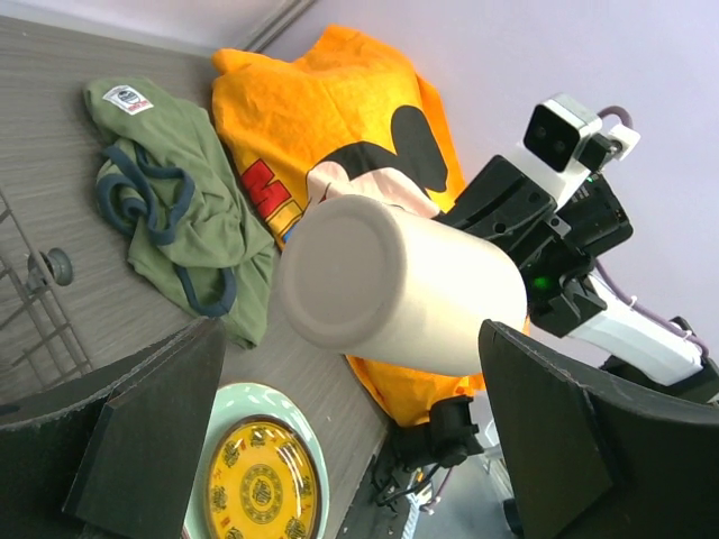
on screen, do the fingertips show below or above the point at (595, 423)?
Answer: above
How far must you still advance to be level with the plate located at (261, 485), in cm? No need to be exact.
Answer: 4
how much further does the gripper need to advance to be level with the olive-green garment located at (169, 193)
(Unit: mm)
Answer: 310
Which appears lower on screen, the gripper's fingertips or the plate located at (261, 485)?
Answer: the plate located at (261, 485)
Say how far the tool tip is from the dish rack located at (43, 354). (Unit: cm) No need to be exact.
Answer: 34
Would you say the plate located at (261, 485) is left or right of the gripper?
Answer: left
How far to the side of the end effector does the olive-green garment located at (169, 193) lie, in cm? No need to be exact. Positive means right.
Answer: -21
